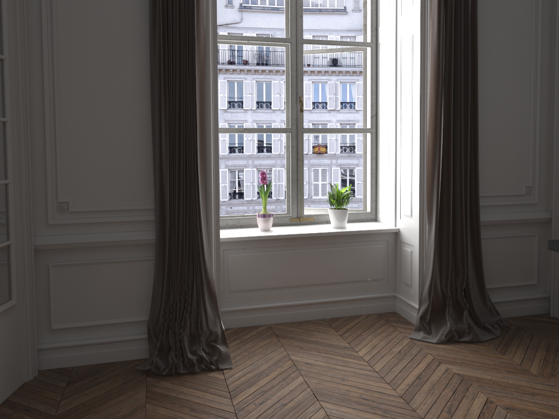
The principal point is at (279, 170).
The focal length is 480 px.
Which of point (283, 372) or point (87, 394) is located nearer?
point (87, 394)

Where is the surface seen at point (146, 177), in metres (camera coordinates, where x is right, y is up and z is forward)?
(-0.85, -0.05, 3.08)

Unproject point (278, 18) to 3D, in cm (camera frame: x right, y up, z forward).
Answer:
(-1, 216, 684)

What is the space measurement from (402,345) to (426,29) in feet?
7.33

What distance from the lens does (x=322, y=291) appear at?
3789 millimetres

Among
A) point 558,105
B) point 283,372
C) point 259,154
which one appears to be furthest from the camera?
point 259,154

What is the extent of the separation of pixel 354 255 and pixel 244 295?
92cm

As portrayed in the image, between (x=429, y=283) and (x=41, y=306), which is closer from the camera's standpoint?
(x=41, y=306)

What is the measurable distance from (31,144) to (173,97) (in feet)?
2.91

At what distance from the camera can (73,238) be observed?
2951 millimetres

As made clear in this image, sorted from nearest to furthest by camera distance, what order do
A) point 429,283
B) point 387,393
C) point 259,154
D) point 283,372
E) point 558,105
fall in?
1. point 387,393
2. point 283,372
3. point 429,283
4. point 558,105
5. point 259,154

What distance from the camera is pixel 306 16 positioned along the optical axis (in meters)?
6.91

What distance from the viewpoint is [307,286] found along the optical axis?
376cm

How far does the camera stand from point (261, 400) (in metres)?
2.57

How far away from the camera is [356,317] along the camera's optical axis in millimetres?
3812

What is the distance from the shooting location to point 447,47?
11.3ft

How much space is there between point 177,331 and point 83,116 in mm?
1444

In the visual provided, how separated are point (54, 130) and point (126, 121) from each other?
1.38 ft

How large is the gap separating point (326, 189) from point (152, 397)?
4746mm

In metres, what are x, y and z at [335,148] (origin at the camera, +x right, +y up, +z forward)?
(0.81, 0.32, 7.03)

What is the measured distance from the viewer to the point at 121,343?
3.06 meters

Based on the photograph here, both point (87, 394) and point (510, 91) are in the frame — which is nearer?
point (87, 394)

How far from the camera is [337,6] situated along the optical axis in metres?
6.93
